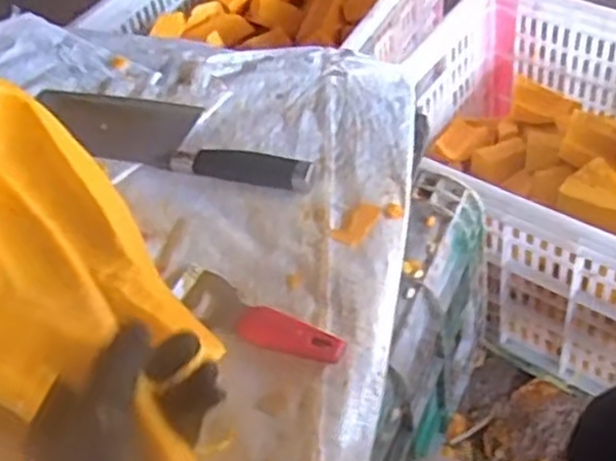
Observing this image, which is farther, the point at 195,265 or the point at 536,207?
the point at 536,207

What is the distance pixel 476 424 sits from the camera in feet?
3.03

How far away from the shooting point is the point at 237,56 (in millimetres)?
842

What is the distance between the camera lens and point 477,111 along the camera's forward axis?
3.786ft

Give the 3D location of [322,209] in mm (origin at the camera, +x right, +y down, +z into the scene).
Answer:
(14, -19, 686)

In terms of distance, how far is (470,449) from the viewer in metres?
0.91

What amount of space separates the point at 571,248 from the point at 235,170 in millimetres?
342

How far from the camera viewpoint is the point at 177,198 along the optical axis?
0.71 metres

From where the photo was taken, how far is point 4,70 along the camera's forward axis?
854 mm

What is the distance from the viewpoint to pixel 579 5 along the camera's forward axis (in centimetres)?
96.6

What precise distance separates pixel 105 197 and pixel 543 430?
1.886ft

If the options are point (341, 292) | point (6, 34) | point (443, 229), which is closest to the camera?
point (341, 292)

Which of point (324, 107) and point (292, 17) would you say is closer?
point (324, 107)

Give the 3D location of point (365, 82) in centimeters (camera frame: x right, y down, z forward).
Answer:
(6.0, -15.6, 79.1)

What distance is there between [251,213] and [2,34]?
15.97 inches

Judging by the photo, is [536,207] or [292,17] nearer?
[536,207]

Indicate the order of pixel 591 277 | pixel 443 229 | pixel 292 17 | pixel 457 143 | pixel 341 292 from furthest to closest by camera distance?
1. pixel 292 17
2. pixel 457 143
3. pixel 591 277
4. pixel 443 229
5. pixel 341 292

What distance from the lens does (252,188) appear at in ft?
2.32

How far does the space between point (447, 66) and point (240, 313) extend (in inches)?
22.00

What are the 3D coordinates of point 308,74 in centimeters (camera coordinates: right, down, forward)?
(0.0, -16.4, 80.2)

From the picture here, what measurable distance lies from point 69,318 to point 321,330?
0.19 metres

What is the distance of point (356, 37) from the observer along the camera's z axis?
101.9cm

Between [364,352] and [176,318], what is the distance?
144 millimetres
